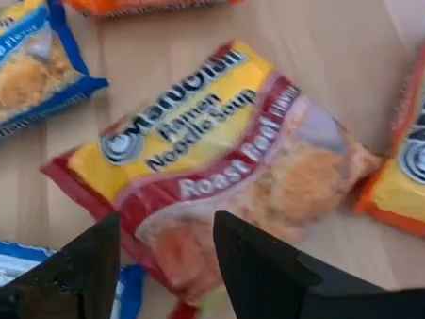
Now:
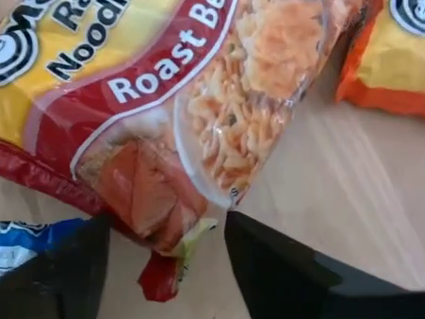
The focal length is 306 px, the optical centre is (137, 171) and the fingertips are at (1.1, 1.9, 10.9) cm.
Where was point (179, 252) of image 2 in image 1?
[200, 303]
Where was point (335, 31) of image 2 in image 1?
[349, 178]
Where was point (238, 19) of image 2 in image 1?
[276, 158]
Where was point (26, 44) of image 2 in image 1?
[136, 143]
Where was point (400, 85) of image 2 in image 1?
[405, 213]
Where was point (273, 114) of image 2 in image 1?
[287, 226]
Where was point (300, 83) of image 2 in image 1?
[312, 209]
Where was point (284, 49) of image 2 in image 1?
[305, 183]
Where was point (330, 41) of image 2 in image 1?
[344, 183]
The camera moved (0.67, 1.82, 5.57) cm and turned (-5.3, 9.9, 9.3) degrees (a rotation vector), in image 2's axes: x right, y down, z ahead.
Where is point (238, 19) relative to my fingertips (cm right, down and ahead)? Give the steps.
Same point in image 1: (276, 158)
Lens distortion: small
With the camera's turn undone = (276, 158) rotated by (5.3, -9.9, -9.3) degrees = (212, 114)
Parallax in y = 114 - 19 = 95 px
Pixels from centre = 114 - 171 = -57 px
Depth = (focal length * move down - pixels from centre * move ahead) / parallax = (306 * 1.82 - (-57) * 5.57) / 95 = (556.92 - (-317.49)) / 95 = 874.41 / 95 = 9.2 cm
Right of the camera = (x - centre x) * depth / focal length = (238 - 137) * 9.2 / 306 = 3.0 cm
Down from the camera = (y - centre y) * depth / focal length = (19 - 171) * 9.2 / 306 = -4.6 cm
From the fingertips = (right, down, depth) - fingertips = (3.0, -4.6, 9.2) - (1.1, 1.9, 10.9) = (1.9, -6.5, -1.7) cm
Between the fingers? no
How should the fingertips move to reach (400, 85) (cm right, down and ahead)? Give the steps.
Same point in image 1: (405, 213)
Lens distortion: small
With the camera's turn undone = (405, 213) rotated by (5.3, -9.9, -9.3) degrees = (323, 147)
Parallax in x = 323 - 400 = -77 px
Pixels from centre = 323 - 137 = 186 px
Depth = (focal length * move right - pixels from centre * move ahead) / parallax = (306 * 0.67 - 186 * 5.57) / (-77) = (205.02 - 1036.02) / (-77) = -831 / (-77) = 10.8 cm
Right of the camera = (x - centre x) * depth / focal length = (400 - 137) * 10.8 / 306 = 9.3 cm
Down from the camera = (y - centre y) * depth / focal length = (85 - 171) * 10.8 / 306 = -3.0 cm
From the fingertips = (right, down, depth) - fingertips = (9.3, -3.0, 10.8) - (1.1, 1.9, 10.9) = (8.2, -4.9, -0.1) cm
Between the fingers? no
